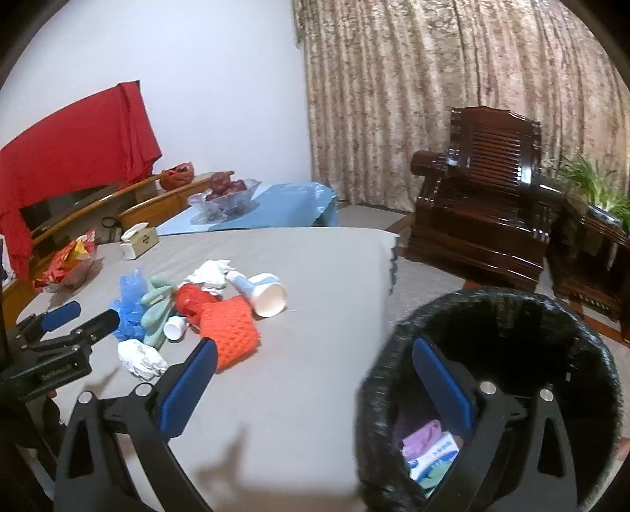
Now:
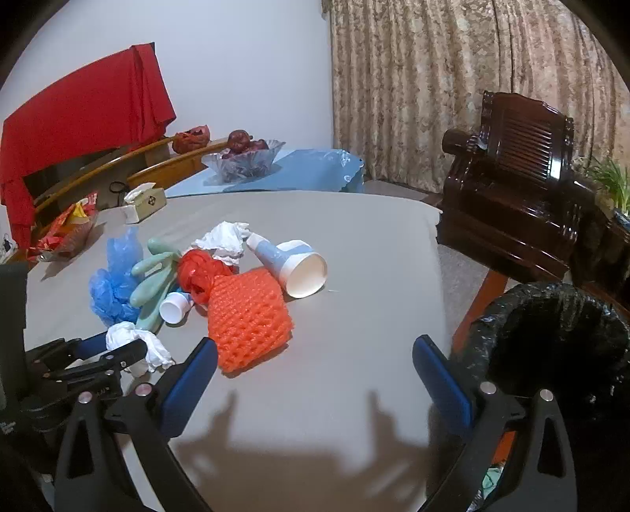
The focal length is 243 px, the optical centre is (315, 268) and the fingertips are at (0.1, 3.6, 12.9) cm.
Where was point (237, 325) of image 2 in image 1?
[219, 335]
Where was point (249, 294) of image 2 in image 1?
[228, 314]
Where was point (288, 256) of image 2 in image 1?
[255, 286]
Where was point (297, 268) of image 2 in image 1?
[262, 294]
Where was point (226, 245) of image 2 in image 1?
[212, 279]
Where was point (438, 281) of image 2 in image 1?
[378, 298]
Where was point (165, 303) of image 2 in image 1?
[168, 324]
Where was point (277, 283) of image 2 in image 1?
[248, 306]
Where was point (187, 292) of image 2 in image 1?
[183, 315]
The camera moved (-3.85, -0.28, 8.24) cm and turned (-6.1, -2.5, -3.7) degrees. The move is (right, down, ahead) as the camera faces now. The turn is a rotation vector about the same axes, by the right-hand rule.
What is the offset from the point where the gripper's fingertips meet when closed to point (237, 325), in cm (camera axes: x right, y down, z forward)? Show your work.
Match in image 1: (219, 335)
Lens distortion: too large to triangulate
Estimated depth: about 17.5 cm
Right of the camera: about -6.0 cm
Down from the camera: about 4.3 cm
From the fingertips = (right, down, depth) - fingertips = (-6.0, 4.3, 17.5) - (0.1, 3.6, 12.9) = (-6.1, 0.7, 4.6) cm
Would closing now pinch that exact spot? no
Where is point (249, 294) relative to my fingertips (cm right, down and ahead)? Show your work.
Match in image 1: (228, 314)
Lens distortion: too large to triangulate
Estimated depth: about 20.0 cm
Right of the camera: about -5.6 cm
Down from the camera: about 2.2 cm
From the fingertips = (right, down, depth) - fingertips = (-5.6, 2.2, 20.0) - (0.1, 3.6, 12.9) = (-5.7, -1.4, 7.1) cm
Would closing now pinch that exact spot? no
